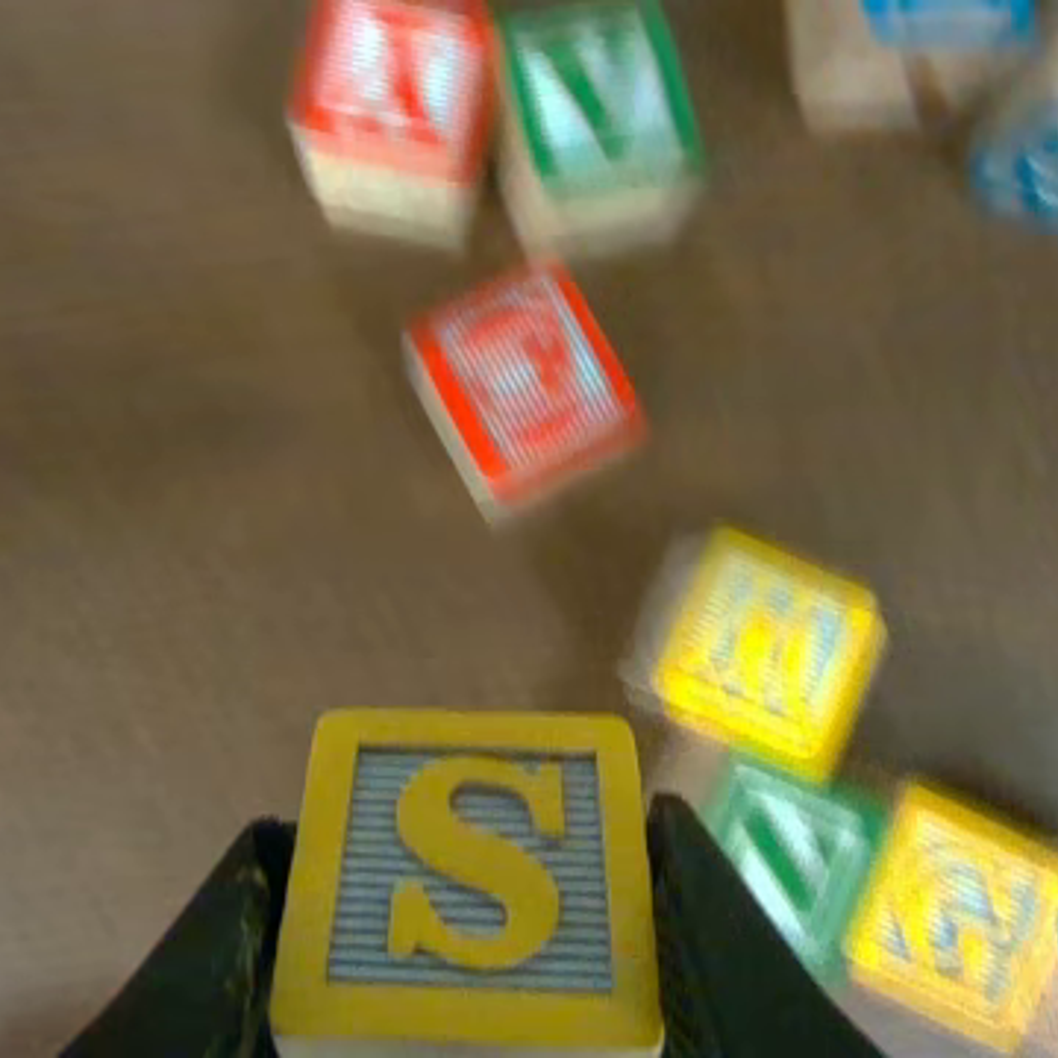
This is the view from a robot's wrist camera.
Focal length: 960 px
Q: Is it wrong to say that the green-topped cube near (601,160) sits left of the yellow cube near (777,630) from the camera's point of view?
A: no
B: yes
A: A
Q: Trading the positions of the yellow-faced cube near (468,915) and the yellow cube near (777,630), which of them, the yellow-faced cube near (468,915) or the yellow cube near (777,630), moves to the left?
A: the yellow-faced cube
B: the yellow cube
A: B
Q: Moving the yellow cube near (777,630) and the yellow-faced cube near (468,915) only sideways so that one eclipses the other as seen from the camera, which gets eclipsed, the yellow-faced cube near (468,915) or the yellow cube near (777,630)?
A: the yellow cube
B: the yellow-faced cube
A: A
